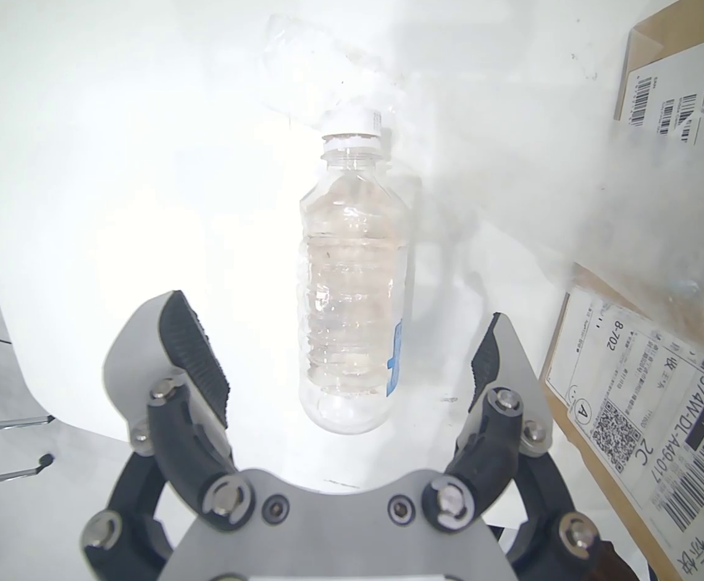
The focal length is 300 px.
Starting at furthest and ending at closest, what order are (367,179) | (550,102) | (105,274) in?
(105,274) → (550,102) → (367,179)

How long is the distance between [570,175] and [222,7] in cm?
22.5

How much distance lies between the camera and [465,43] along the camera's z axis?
159 mm

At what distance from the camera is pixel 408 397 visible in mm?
240

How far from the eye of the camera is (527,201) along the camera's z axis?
18.2 centimetres

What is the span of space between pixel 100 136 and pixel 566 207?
0.311 meters

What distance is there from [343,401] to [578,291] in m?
0.163

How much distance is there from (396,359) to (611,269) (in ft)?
0.427

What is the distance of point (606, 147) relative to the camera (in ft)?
0.544

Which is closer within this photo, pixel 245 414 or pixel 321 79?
pixel 321 79

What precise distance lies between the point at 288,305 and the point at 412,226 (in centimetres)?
10.7

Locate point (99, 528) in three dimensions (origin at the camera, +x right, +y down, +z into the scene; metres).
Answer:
(-0.058, 0.055, 0.059)

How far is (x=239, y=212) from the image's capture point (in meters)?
0.203

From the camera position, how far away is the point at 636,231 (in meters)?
0.149

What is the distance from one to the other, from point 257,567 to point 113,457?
1.729 m

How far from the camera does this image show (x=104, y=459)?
1227 millimetres

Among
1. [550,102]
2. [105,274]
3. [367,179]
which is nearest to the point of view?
[367,179]

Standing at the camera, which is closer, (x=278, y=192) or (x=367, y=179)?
(x=367, y=179)

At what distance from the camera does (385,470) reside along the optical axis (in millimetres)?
270

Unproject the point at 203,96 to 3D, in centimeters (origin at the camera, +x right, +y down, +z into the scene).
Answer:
(-9.3, -12.1, 17.9)

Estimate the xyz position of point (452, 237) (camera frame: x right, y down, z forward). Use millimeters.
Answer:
(65, -34, 194)

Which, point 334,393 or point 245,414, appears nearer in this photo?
point 334,393

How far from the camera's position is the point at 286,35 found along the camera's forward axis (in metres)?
0.165
